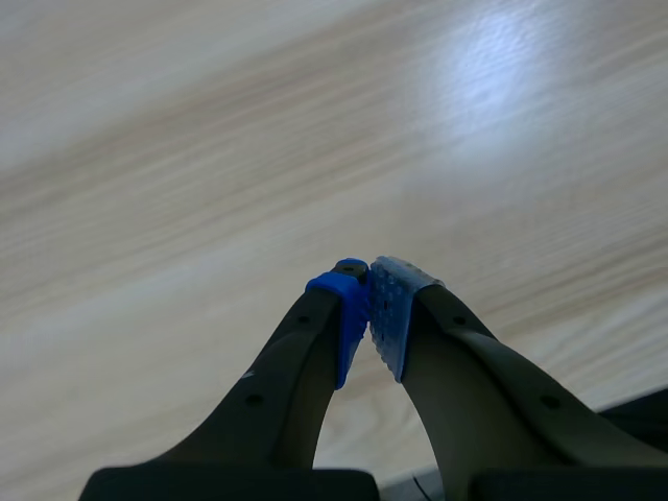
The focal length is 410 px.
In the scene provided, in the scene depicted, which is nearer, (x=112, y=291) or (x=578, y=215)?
(x=578, y=215)

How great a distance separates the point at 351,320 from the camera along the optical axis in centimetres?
11.0

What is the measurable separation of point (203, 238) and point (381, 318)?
10.8 cm

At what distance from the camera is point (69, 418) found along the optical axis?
0.629 ft

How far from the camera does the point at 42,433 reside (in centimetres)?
19.3

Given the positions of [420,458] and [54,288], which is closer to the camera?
[420,458]

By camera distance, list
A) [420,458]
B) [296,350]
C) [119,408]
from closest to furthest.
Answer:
1. [296,350]
2. [420,458]
3. [119,408]

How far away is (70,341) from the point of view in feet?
0.643

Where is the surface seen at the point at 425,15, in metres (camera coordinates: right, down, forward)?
(0.041, -0.113, 0.187)

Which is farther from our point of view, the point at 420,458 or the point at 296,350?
the point at 420,458

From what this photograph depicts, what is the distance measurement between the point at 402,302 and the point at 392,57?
5.22 inches

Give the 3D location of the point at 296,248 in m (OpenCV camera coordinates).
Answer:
(-0.018, -0.004, 0.184)

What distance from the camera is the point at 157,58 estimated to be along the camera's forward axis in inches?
8.11

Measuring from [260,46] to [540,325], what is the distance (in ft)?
0.590

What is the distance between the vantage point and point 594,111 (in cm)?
17.1

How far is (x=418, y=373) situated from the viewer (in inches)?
3.98

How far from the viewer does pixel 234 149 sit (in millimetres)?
194

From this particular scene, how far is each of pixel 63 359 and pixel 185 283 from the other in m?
0.072

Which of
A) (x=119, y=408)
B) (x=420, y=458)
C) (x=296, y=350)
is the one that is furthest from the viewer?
(x=119, y=408)

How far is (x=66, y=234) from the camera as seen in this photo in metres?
0.203

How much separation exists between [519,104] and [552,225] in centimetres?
5.5

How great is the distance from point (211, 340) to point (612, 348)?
167 mm

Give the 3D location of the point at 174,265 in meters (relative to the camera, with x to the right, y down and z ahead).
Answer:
(-0.076, 0.003, 0.192)
